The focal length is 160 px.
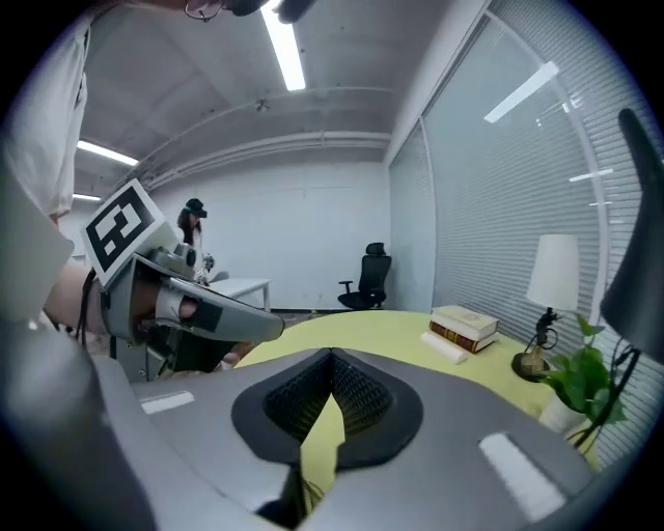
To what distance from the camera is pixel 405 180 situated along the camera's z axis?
1647 millimetres

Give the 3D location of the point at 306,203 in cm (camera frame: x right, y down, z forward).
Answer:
(-41.8, -107.6, 248.1)

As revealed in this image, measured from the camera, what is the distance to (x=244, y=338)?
0.359ft

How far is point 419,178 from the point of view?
1311 mm

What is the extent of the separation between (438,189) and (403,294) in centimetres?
124.1

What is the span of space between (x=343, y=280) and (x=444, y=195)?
6.178 feet

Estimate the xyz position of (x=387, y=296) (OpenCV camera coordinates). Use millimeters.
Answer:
(903, 452, 2426)

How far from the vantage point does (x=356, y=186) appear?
240.6cm

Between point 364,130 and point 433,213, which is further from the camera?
point 364,130

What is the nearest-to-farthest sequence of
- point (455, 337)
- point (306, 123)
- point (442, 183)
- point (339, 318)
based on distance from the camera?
point (455, 337) < point (339, 318) < point (442, 183) < point (306, 123)

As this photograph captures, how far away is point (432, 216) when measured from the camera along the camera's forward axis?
117.5 cm

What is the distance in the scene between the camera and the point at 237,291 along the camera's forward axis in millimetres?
1153

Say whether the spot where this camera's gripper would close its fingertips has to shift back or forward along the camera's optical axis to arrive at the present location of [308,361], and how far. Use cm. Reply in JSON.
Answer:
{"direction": "back", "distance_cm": 2.0}

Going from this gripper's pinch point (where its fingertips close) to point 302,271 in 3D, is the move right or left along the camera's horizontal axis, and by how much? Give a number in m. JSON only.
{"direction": "left", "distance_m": 0.484}

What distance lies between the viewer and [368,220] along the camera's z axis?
2.440 metres

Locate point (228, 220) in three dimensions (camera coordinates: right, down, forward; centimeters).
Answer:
(-193.2, -90.0, 256.5)

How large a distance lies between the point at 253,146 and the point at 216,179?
1.291 meters

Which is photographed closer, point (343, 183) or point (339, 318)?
point (339, 318)

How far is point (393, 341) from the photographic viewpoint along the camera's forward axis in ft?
1.705

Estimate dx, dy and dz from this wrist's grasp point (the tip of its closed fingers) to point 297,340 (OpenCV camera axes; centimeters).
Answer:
(-12.1, 21.8, 44.0)

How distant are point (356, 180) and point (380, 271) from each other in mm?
1550

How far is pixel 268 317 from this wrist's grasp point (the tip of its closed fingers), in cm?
5.3

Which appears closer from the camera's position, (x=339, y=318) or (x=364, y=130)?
(x=339, y=318)

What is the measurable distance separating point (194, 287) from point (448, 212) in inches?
53.48

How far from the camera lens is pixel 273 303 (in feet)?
8.777

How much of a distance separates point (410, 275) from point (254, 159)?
3.267m

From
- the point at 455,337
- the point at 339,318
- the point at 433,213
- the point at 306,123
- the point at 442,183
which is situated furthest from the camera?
the point at 306,123
